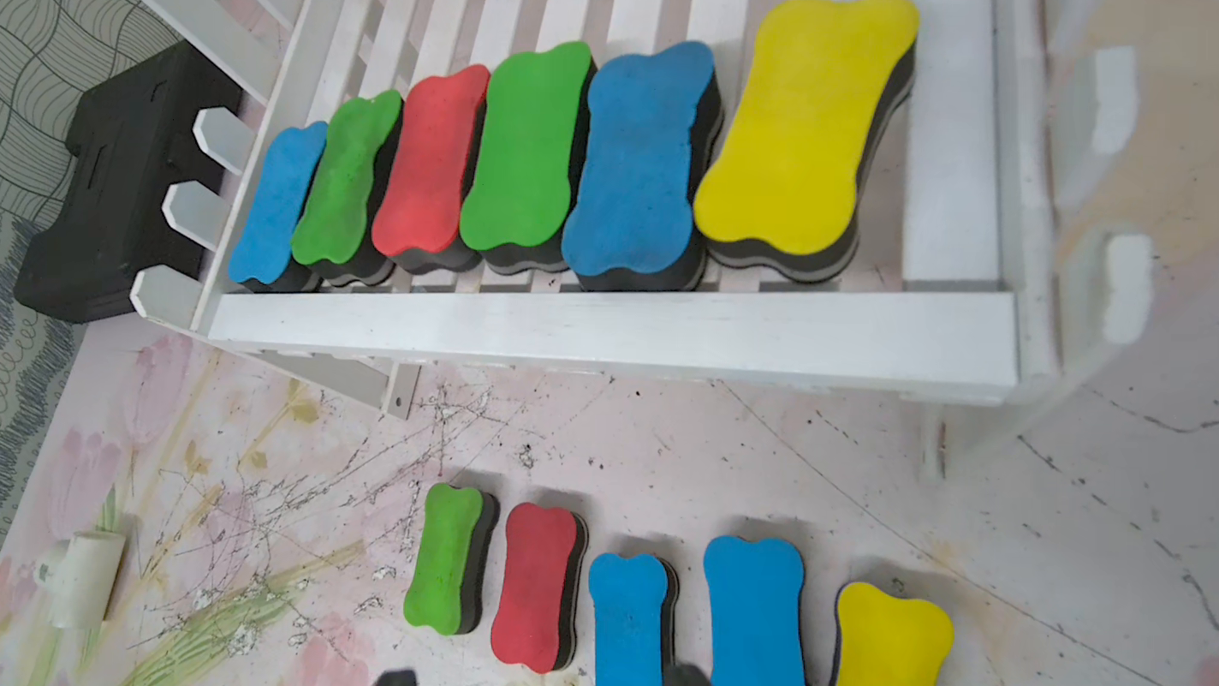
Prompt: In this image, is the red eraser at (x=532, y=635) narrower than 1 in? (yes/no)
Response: No.

